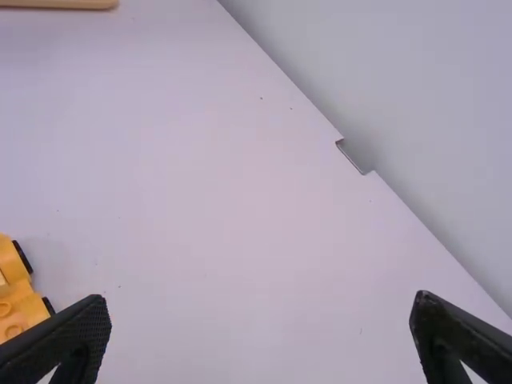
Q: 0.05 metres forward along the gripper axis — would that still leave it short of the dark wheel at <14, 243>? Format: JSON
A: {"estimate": true}
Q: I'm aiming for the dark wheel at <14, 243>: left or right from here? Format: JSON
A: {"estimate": "left"}
